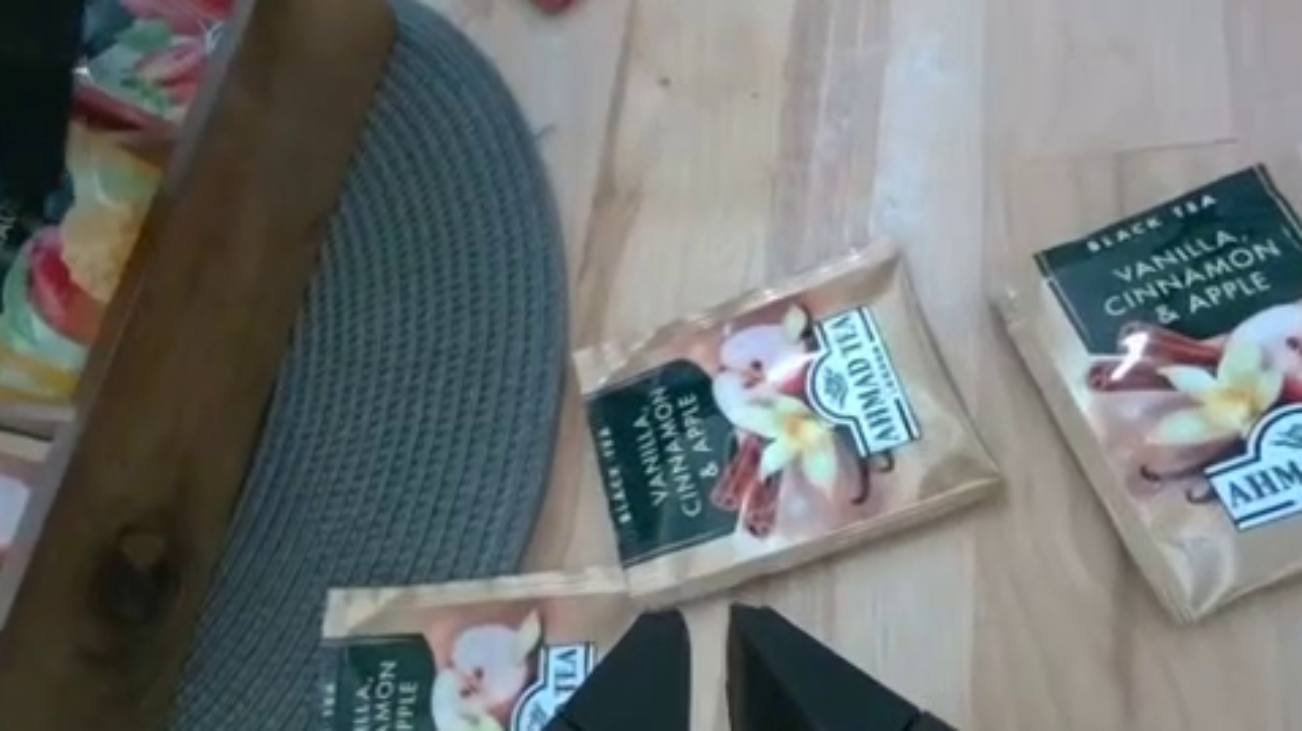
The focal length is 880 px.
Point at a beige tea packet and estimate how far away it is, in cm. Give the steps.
Pixel: (786, 444)
Opposite edges: (604, 490), (943, 366)
Size in the image = √((943 − 604)² + (490 − 366)²) = 361 px
True size ≈ 7.4 cm
Distance = focal length × true size / size in the image = 880 × 7.4 / 361 = 18.0 cm
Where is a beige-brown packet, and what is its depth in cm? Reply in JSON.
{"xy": [1251, 376], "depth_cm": 15.2}
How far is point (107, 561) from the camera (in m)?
0.203
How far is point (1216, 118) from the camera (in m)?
0.174
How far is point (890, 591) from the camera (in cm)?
16.5
